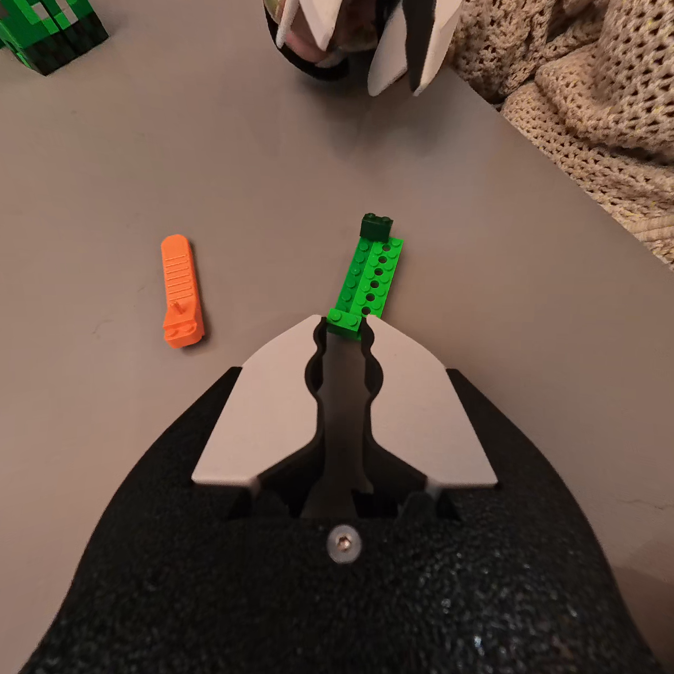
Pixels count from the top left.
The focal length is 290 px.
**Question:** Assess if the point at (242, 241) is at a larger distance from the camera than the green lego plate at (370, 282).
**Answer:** yes

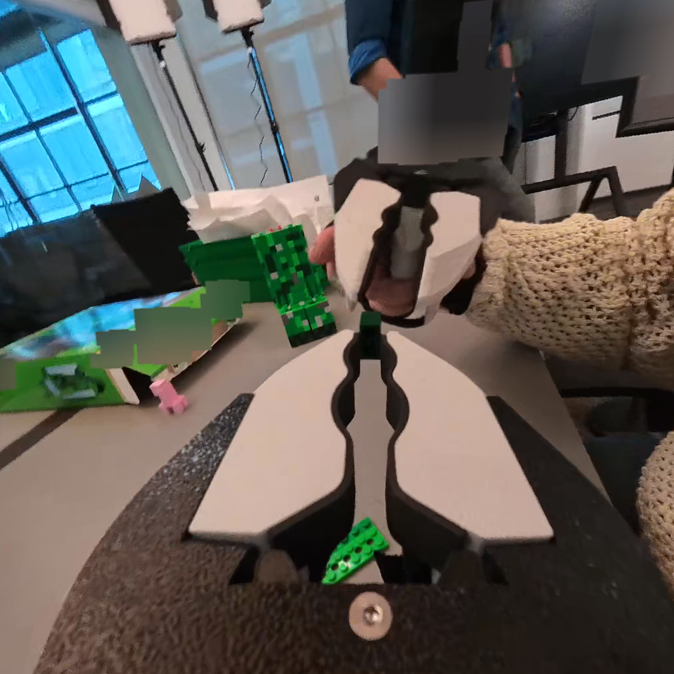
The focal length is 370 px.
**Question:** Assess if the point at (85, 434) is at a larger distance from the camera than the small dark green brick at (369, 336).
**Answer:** yes

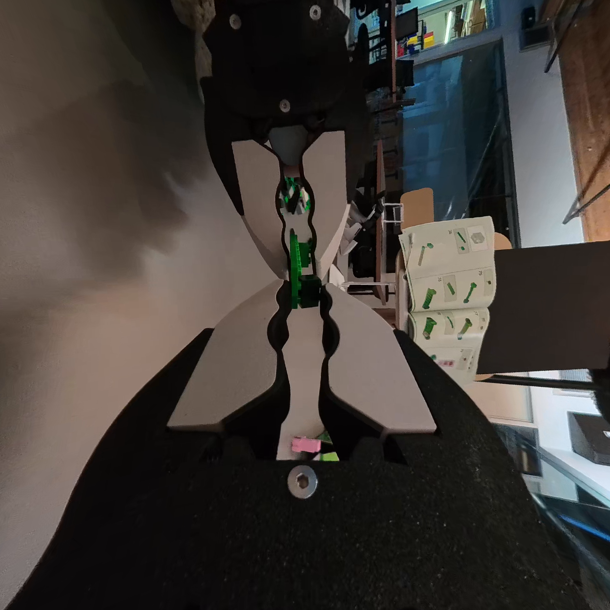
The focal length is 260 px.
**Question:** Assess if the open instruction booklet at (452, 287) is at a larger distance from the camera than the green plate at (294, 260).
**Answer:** yes

